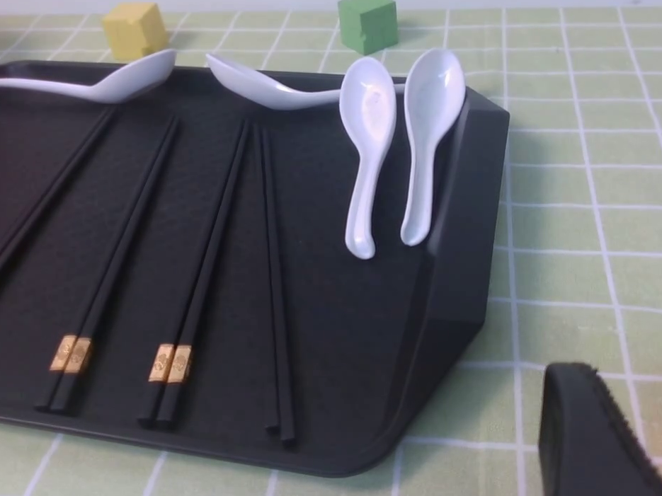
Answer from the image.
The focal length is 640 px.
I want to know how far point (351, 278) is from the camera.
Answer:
0.335m
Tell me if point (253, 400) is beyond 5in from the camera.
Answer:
Yes
